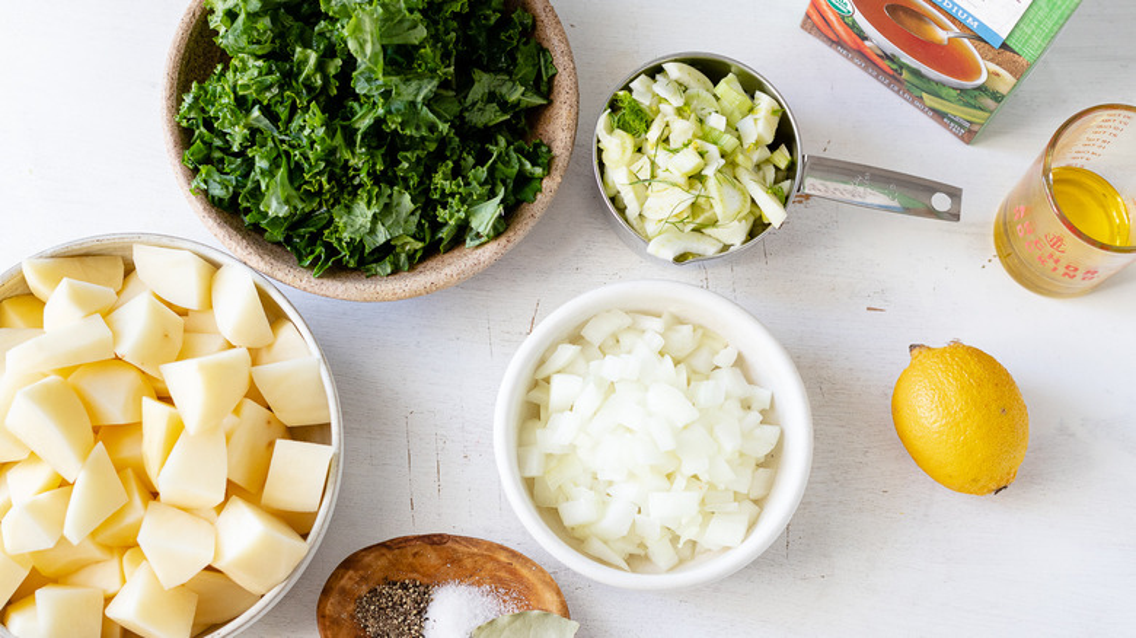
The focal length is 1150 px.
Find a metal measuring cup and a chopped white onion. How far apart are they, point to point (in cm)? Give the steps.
Metal measuring cup: pixel (804, 166), depth ≈ 59.4 cm
Chopped white onion: pixel (648, 439), depth ≈ 55.8 cm
Difference in the image plane ≈ 16.0 cm
Depth difference = 59.4 - 55.8 = 3.6 cm
Total distance = √(difference in the image plane² + depth difference²) = √(16.0² + 3.6²) = 16.4 cm
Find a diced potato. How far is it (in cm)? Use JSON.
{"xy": [72, 270], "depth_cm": 55.8}
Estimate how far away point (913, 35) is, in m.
0.59
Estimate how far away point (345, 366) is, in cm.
61.8
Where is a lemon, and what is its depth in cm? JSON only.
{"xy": [961, 418], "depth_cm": 55.9}
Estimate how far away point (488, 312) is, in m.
0.62
